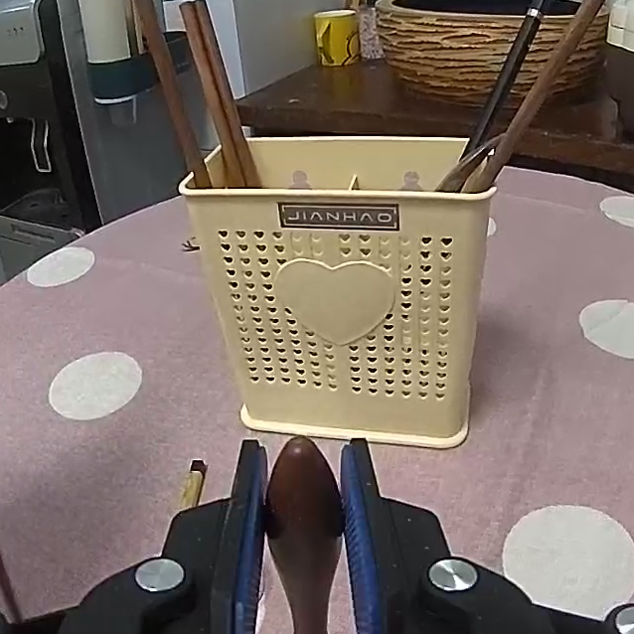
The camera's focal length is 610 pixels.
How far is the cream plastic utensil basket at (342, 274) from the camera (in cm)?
29.6
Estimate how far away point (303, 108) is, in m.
0.924
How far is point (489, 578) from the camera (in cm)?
7.8
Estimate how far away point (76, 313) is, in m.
0.493
